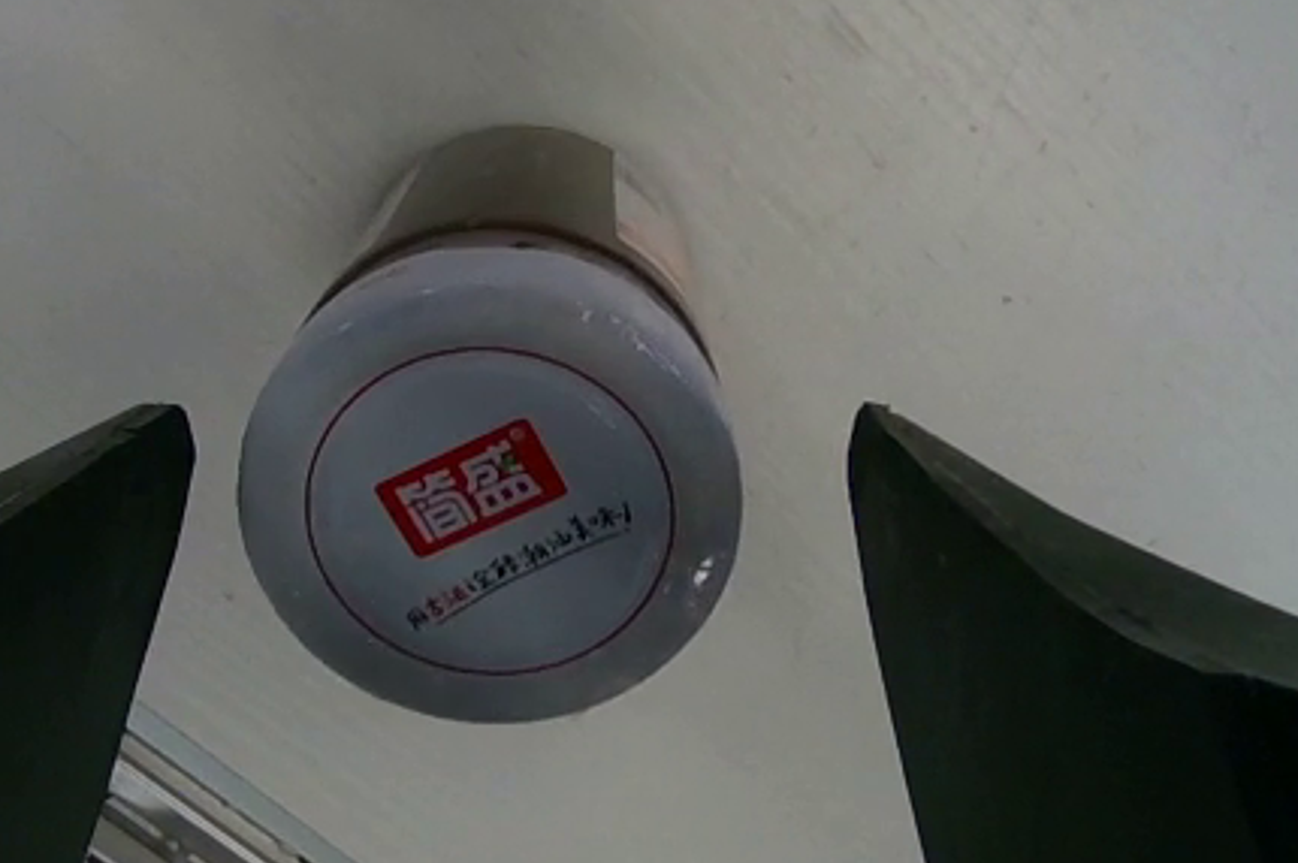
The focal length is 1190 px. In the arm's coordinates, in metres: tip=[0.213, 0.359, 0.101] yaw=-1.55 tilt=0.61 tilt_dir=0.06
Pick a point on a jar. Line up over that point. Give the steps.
Jar: pixel (493, 502)
Spot straight below the gripper: (515, 439)
Gap right in the picture ~ -0.002 m
Gap up in the picture ~ -0.003 m
Picture right, in the arm's axes = (cos(yaw), sin(yaw)) = (cos(-1.55), sin(-1.55)) = (0.021, -1.000)
Picture up, in the arm's axes = (-sin(yaw), cos(yaw)) = (1.000, 0.021)
Move = gap right * picture right + gap up * picture up = -0.002 * (0.021, -1.000) + (-0.003) * (1.000, 0.021) = (-0.003, 0.002) m
Goal = tip + move = (0.213, 0.359) + (-0.003, 0.002) = (0.210, 0.361) m
Distance to move = sqrt((-0.003)**2 + 0.002**2) = 0.004 m
Lined up before the move (within 0.02 m)? 0.004 < 0.02, so yes
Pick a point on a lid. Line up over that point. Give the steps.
Lid: pixel (511, 429)
Spot straight below the gripper: (515, 439)
Gap right in the picture ~ 0.000 m
Gap up in the picture ~ 0.006 m
Picture right, in the arm's axes = (cos(yaw), sin(yaw)) = (cos(-1.55), sin(-1.55)) = (0.021, -1.000)
Picture up, in the arm's axes = (-sin(yaw), cos(yaw)) = (1.000, 0.021)
Move = gap right * picture right + gap up * picture up = 0.000 * (0.021, -1.000) + 0.006 * (1.000, 0.021) = (0.006, 0.000) m
Goal = tip + move = (0.213, 0.359) + (0.006, 0.000) = (0.219, 0.359) m
Distance to move = sqrt(0.006**2 + 0.000**2) = 0.006 m
Lined up before the move (within 0.02 m)? 0.006 < 0.02, so yes
